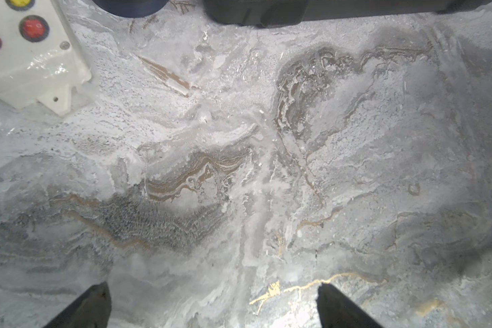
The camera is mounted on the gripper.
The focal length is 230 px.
Input: The black plastic case near 260,2, left or right of the fingertips, and how much? Use a full sentence.
Output: The arm's lateral step to align the jaws with the black plastic case near 260,2 is 0.04 meters to the right.
Input: Tell me the up/down offset of the black plastic case near 260,2 relative to the end effector's line of sight in the wrist image. Use a full sentence.
Output: Seen from the wrist camera, the black plastic case near 260,2 sits off the gripper axis vertically, at 0.12 meters up.
Input: How far should the end effector advance along its axis to be level with the black plastic case near 260,2? Use a full sentence.
Output: To be level with the black plastic case near 260,2, the gripper must still advance 0.15 meters.
